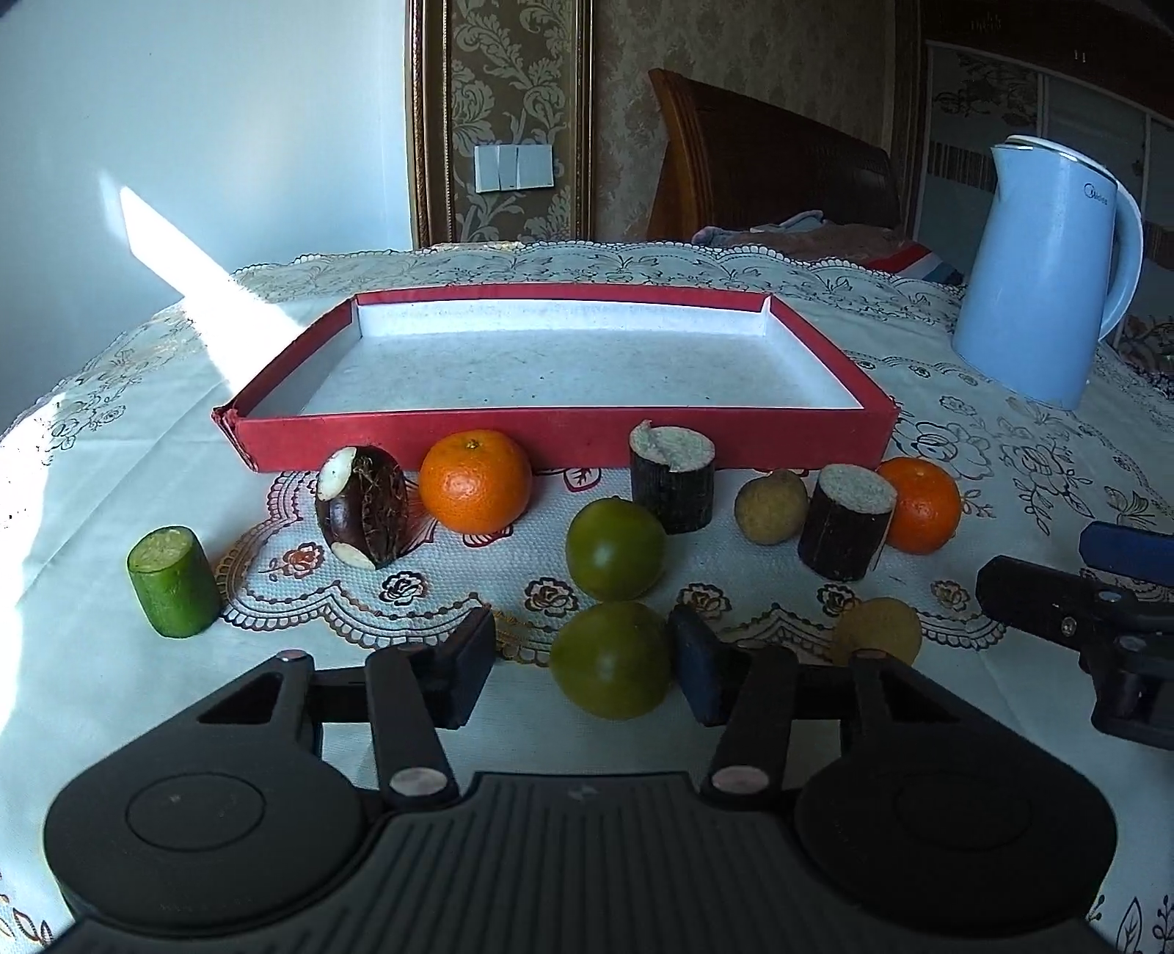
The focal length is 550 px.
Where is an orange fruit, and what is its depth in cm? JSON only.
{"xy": [475, 475], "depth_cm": 19.3}
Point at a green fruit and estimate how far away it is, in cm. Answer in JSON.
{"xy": [609, 657], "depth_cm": 13.5}
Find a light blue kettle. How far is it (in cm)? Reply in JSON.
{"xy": [1012, 306], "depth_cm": 34.5}
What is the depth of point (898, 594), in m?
0.185
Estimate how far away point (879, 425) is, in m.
0.235
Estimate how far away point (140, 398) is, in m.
0.313
